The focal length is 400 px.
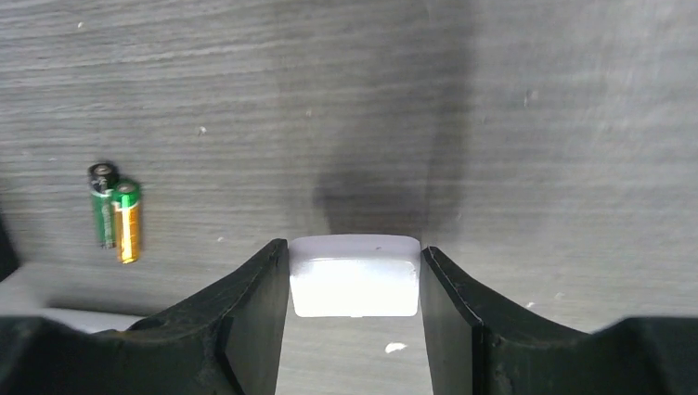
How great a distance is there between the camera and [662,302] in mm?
145

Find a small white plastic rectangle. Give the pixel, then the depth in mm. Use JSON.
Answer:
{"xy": [354, 286], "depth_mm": 153}

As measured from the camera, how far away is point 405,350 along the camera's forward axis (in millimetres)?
192

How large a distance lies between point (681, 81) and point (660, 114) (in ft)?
0.03

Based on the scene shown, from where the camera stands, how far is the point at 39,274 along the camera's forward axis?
23.6 cm

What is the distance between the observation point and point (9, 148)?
7.44 inches

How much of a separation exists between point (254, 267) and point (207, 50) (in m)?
0.08

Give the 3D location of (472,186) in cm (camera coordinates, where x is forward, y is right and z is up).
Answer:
(14.1, 4.4, 0.4)

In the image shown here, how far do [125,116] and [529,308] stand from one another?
18.1 cm

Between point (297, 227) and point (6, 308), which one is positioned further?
point (6, 308)

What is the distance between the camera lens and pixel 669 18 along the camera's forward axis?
0.338 feet

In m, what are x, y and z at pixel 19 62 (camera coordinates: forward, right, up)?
(0.163, -0.130, 0.053)

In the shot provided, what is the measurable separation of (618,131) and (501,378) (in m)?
0.10

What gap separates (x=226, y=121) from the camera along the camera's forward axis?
0.502ft

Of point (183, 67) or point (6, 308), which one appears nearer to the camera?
point (183, 67)

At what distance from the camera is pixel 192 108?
0.15 metres

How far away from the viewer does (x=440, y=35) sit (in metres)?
0.12

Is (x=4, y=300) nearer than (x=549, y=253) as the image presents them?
No
